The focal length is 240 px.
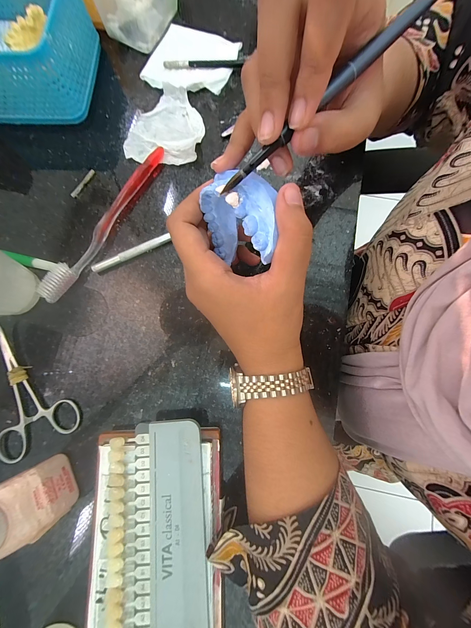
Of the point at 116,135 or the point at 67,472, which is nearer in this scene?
the point at 67,472

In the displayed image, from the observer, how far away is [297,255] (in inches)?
4.91

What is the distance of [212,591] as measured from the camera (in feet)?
0.545

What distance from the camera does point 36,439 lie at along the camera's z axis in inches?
8.03

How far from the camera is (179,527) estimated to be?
0.549 feet

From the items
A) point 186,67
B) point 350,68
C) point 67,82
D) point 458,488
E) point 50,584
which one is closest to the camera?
point 350,68

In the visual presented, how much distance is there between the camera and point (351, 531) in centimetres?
13.7

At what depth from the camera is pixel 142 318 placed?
22.4cm

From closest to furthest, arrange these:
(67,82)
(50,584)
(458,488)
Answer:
1. (458,488)
2. (50,584)
3. (67,82)

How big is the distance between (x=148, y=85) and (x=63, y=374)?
0.326m

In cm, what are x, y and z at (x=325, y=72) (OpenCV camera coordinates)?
(3.8, -10.3, 10.1)

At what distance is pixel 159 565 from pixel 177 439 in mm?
80

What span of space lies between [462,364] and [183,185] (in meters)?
0.275

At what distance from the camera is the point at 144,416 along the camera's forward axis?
0.207m

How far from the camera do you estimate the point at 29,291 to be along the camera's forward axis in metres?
0.216

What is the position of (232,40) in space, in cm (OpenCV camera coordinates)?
(-0.3, -32.2, 28.0)

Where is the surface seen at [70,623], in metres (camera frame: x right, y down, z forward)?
(-0.125, 0.233, 0.179)

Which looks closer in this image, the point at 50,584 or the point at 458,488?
the point at 458,488

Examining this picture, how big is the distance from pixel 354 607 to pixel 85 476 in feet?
0.672

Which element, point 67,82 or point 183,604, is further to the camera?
point 67,82

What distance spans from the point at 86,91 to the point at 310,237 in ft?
1.053

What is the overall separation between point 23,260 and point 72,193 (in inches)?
3.31

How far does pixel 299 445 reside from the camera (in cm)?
14.4
